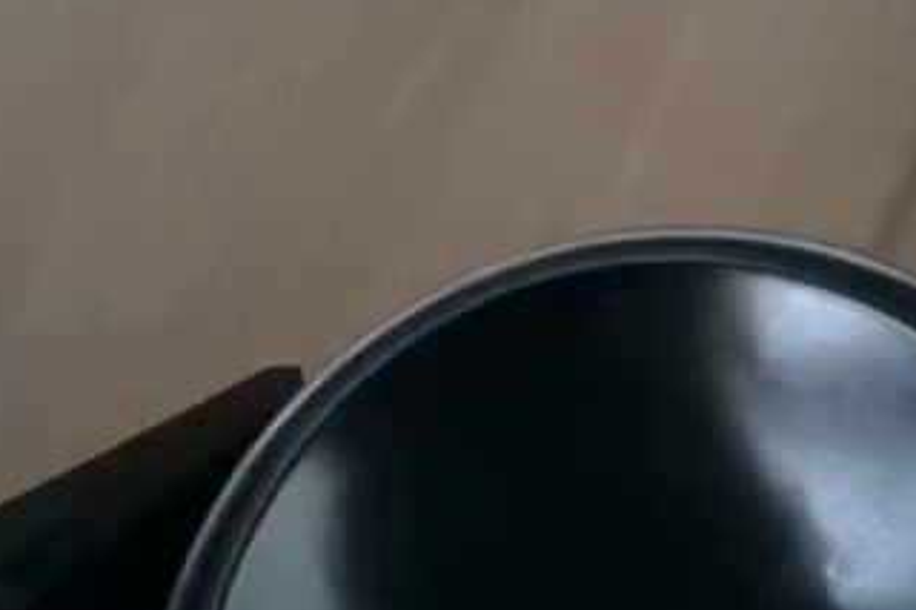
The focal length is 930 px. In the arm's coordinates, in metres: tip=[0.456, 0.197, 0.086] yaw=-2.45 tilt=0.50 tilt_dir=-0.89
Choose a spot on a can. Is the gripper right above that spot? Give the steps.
Can: at (688, 514)
Going straight down, the gripper lands at: (620, 425)
Error right in the picture ≈ 0.001 m
Error up in the picture ≈ -0.006 m
Picture right, in the arm's axes = (cos(yaw), sin(yaw)) = (cos(-2.45), sin(-2.45)) = (-0.770, -0.638)
Picture up, in the arm's axes = (-sin(yaw), cos(yaw)) = (0.638, -0.770)
Move = error right × picture right + error up × picture up = 0.001 × (-0.770, -0.638) + (-0.006) × (0.638, -0.770) = (-0.005, 0.004) m
Target = tip + move = (0.456, 0.197) + (-0.005, 0.004) = (0.451, 0.201) m
Length of the move = √((-0.005)² + 0.004²) = 0.006 m
Lined up (within 0.02 m)? 0.006 < 0.02, so yes
